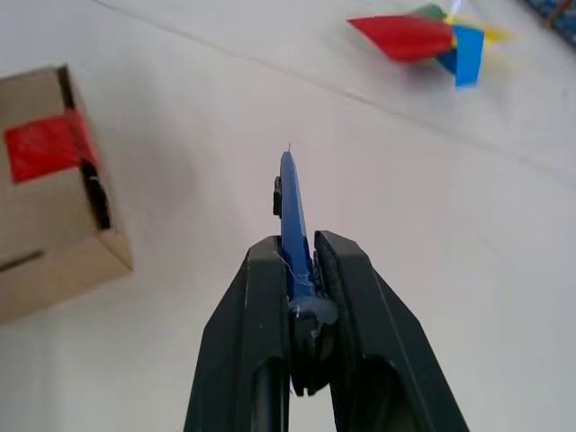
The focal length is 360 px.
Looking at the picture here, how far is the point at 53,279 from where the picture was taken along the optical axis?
0.676 feet

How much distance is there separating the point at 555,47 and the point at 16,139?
0.506 m

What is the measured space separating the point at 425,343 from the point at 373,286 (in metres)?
0.014

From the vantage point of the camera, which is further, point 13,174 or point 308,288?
point 13,174

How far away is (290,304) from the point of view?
6.9cm

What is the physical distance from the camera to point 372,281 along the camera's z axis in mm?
70

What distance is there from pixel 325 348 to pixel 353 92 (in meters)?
0.315

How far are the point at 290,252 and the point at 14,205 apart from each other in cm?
19.6

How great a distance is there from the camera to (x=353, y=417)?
62 millimetres

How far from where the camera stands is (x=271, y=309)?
63 millimetres

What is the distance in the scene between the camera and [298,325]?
6.5cm

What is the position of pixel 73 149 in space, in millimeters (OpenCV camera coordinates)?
(-131, -41, 223)

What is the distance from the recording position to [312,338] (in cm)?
6.4

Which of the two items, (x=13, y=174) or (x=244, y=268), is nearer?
(x=244, y=268)

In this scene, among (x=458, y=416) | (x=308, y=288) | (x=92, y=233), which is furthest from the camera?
(x=92, y=233)

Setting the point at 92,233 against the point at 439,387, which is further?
the point at 92,233

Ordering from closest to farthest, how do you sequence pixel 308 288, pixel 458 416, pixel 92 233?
pixel 458 416 → pixel 308 288 → pixel 92 233

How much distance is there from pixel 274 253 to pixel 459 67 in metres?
0.329

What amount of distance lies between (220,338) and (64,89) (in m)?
0.261

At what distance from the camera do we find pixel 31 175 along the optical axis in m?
0.213

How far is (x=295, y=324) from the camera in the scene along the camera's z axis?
65mm

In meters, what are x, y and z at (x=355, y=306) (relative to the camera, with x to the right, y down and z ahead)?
(0.013, 0.017, 0.064)

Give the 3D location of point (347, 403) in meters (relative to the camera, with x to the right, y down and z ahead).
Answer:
(0.011, 0.033, 0.061)
